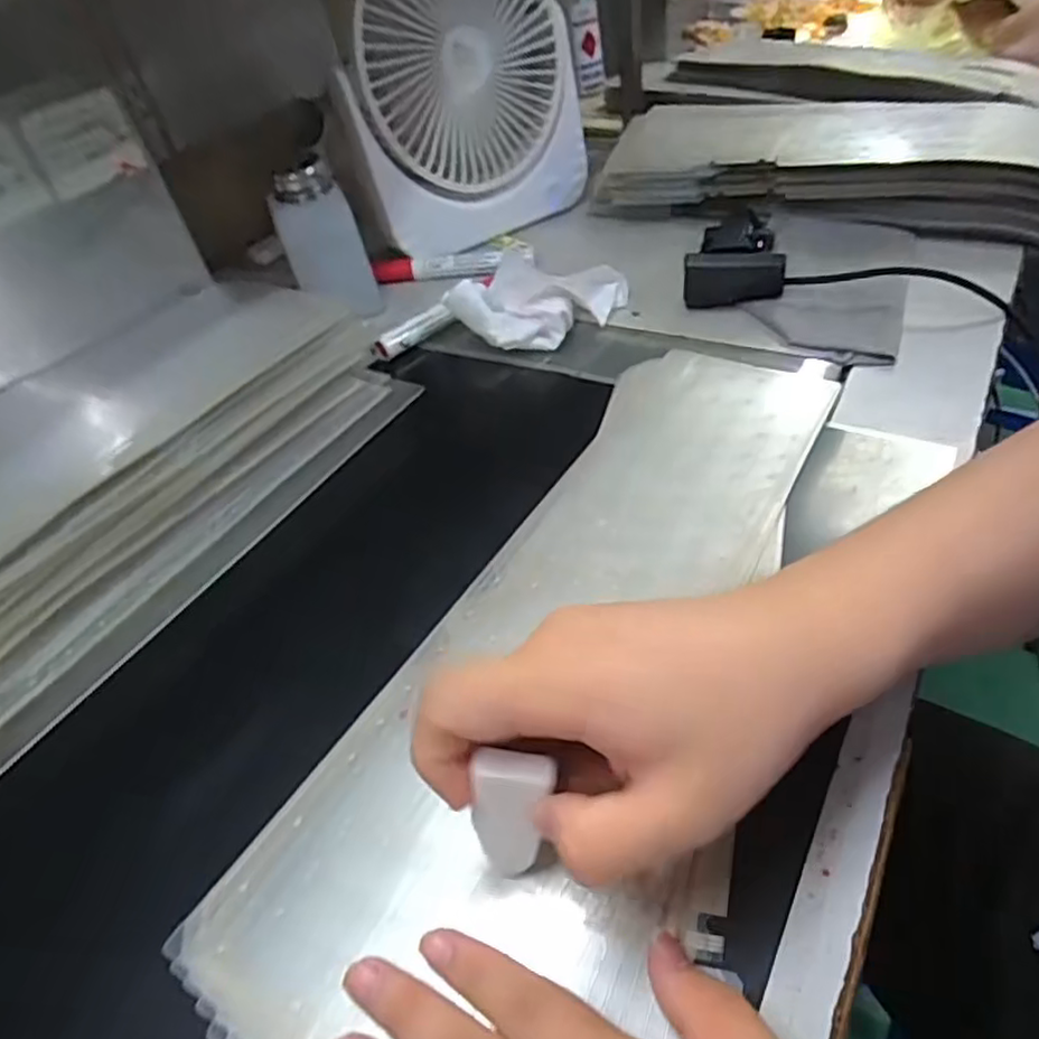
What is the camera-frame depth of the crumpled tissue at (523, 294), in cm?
47.5
